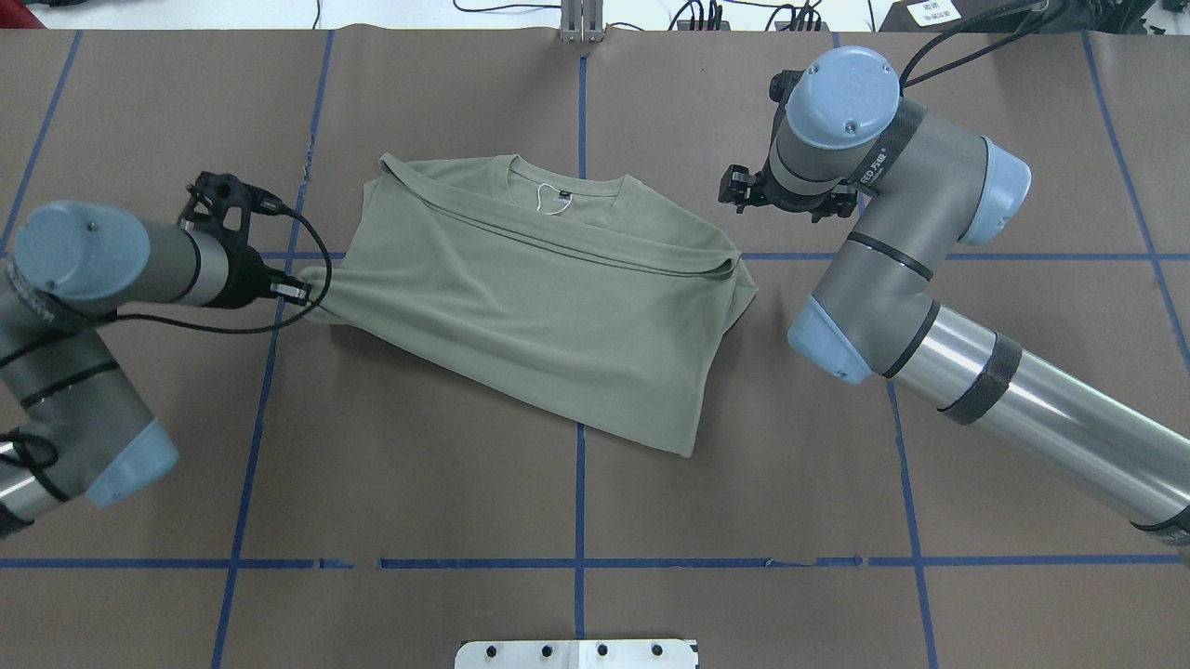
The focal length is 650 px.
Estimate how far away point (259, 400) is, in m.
0.823
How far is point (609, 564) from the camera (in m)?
0.760
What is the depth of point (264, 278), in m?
0.687
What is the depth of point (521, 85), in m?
0.998
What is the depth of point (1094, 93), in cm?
101.3
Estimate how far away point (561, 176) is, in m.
0.937
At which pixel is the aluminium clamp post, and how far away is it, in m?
(581, 19), 0.990 m
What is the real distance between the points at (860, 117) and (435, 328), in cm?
54.9
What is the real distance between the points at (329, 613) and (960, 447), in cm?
78.0
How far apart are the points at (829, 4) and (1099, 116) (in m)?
0.486
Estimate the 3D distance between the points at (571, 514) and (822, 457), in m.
0.316
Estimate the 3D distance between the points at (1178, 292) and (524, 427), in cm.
90.8
